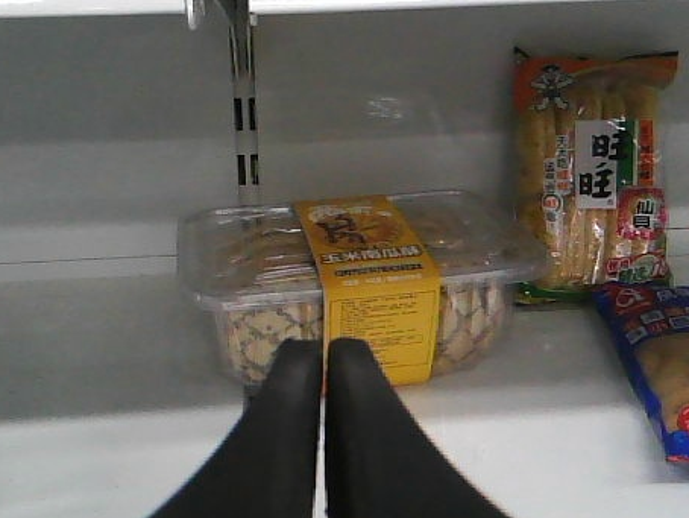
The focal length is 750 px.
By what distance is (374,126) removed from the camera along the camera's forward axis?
638 mm

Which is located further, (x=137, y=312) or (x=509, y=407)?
(x=137, y=312)

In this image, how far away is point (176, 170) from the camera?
63.6 centimetres

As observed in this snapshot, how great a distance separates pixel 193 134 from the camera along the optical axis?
0.623 meters

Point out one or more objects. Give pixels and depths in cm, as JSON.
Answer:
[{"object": "yellow label", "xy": [363, 284], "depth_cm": 46.3}]

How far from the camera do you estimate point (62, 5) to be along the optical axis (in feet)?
0.839

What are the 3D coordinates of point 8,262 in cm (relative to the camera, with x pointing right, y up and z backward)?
(-29.4, -0.2, -65.3)

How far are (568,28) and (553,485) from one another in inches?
14.87

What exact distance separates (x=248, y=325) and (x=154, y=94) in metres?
0.241

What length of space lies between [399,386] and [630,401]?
0.147 m

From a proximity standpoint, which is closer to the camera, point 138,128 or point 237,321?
point 237,321

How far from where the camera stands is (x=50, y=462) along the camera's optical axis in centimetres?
44.8

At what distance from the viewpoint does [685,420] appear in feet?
1.433

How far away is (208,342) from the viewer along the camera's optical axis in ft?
1.847

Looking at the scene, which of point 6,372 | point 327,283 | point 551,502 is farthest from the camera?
point 6,372

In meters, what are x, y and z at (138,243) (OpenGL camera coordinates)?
(-0.182, 0.014, -0.660)

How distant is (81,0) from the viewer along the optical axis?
10.05 inches

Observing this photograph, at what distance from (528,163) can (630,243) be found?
10.2 cm
